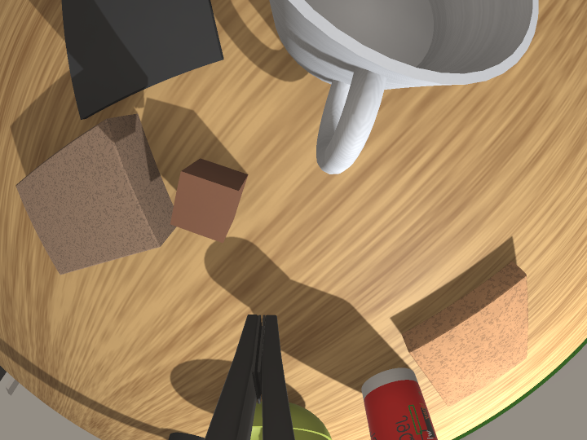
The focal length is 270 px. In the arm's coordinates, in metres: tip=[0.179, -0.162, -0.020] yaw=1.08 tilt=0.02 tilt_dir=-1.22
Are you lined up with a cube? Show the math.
Cube: pixel (208, 199)
Going straight down, the gripper lands at: (274, 242)
Error right in the image ≈ -0.029 m
Error up in the image ≈ 0.039 m
Image right, in the arm's axes = (cos(yaw), sin(yaw)) = (cos(1.08), sin(1.08)) = (0.471, 0.882)
Image up, in the arm's axes = (-sin(yaw), cos(yaw)) = (-0.882, 0.471)
Move = error right × image right + error up × image up = -0.029 × (0.471, 0.882) + 0.039 × (-0.882, 0.471) = (-0.048, -0.007) m
New position = tip + move = (0.179, -0.162) + (-0.048, -0.007) = (0.131, -0.169) m
Distance to move = √((-0.048)² + (-0.007)²) = 0.049 m
Lined up (within 0.02 m)? 0.049 ≥ 0.02, so no
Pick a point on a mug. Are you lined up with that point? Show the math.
Mug: pixel (400, 38)
Going straight down, the gripper lands at: (274, 242)
Error right in the image ≈ 0.067 m
Error up in the image ≈ 0.121 m
Image right, in the arm's axes = (cos(yaw), sin(yaw)) = (cos(1.08), sin(1.08)) = (0.471, 0.882)
Image up, in the arm's axes = (-sin(yaw), cos(yaw)) = (-0.882, 0.471)
Move = error right × image right + error up × image up = 0.067 × (0.471, 0.882) + 0.121 × (-0.882, 0.471) = (-0.075, 0.116) m
New position = tip + move = (0.179, -0.162) + (-0.075, 0.116) = (0.104, -0.046) m
Distance to move = √((-0.075)² + 0.116²) = 0.138 m
Lined up (within 0.02 m)? 0.138 ≥ 0.02, so no
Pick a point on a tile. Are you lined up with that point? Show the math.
Tile: pixel (134, 46)
Going straight down, the gripper lands at: (274, 242)
Error right in the image ≈ -0.076 m
Error up in the image ≈ 0.121 m
Image right, in the arm's axes = (cos(yaw), sin(yaw)) = (cos(1.08), sin(1.08)) = (0.471, 0.882)
Image up, in the arm's axes = (-sin(yaw), cos(yaw)) = (-0.882, 0.471)
Move = error right × image right + error up × image up = -0.076 × (0.471, 0.882) + 0.121 × (-0.882, 0.471) = (-0.143, -0.010) m
New position = tip + move = (0.179, -0.162) + (-0.143, -0.010) = (0.036, -0.172) m
Distance to move = √((-0.143)² + (-0.010)²) = 0.143 m
Lined up (within 0.02 m)? 0.143 ≥ 0.02, so no
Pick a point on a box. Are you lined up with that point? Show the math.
Box: pixel (99, 197)
Going straight down, the gripper lands at: (274, 242)
Error right in the image ≈ -0.091 m
Error up in the image ≈ 0.042 m
Image right, in the arm's axes = (cos(yaw), sin(yaw)) = (cos(1.08), sin(1.08)) = (0.471, 0.882)
Image up, in the arm's axes = (-sin(yaw), cos(yaw)) = (-0.882, 0.471)
Move = error right × image right + error up × image up = -0.091 × (0.471, 0.882) + 0.042 × (-0.882, 0.471) = (-0.080, -0.060) m
New position = tip + move = (0.179, -0.162) + (-0.080, -0.060) = (0.099, -0.222) m
Distance to move = √((-0.080)² + (-0.060)²) = 0.100 m
Lined up (within 0.02 m)? 0.100 ≥ 0.02, so no
